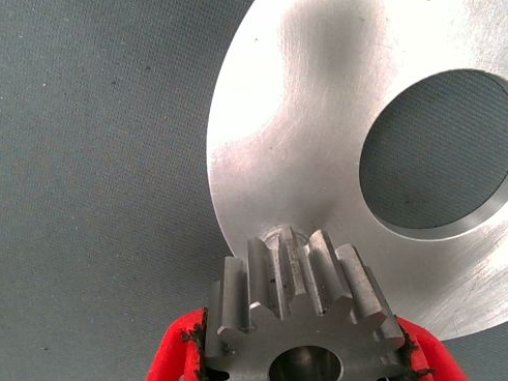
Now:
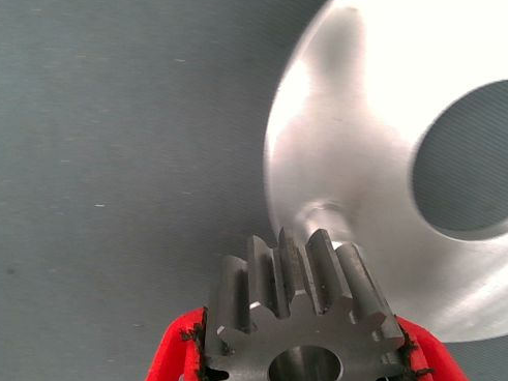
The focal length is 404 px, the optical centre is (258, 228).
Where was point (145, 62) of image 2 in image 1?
[8, 88]
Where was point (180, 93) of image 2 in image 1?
[49, 118]
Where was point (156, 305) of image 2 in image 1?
[59, 329]
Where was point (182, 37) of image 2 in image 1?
[43, 62]
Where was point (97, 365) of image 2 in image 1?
out of view
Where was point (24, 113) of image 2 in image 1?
out of view
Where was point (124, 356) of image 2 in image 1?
[35, 380]
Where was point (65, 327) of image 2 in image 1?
out of view
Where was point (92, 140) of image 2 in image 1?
out of view
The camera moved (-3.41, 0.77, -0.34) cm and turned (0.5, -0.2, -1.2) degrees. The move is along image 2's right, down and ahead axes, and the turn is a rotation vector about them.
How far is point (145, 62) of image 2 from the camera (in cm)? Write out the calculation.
In image 1: (8, 88)
Lens distortion: small
Without the rotation = (8, 88) rotated by (-0.5, 0.2, 1.2) degrees = (14, 87)
Shift in x = 14 - 145 = -131 px
Pixels from centre = 14 - 258 = -244 px
Depth = (focal length * move right - pixels from centre * move ahead) / shift = (404 * (-3.41) - (-244) * (-0.34)) / (-131) = (-1377.64 - 82.96) / (-131) = -1460.6 / (-131) = 11.1 cm
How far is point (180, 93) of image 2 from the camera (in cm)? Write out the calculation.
In image 1: (49, 118)
Lens distortion: small
Without the rotation = (49, 118) rotated by (-0.5, 0.2, 1.2) degrees = (54, 118)
Shift in x = 54 - 180 = -126 px
Pixels from centre = 54 - 258 = -204 px
Depth = (focal length * move right - pixels from centre * move ahead) / shift = (404 * (-3.41) - (-204) * (-0.34)) / (-126) = (-1377.64 - 69.36) / (-126) = -1447 / (-126) = 11.5 cm
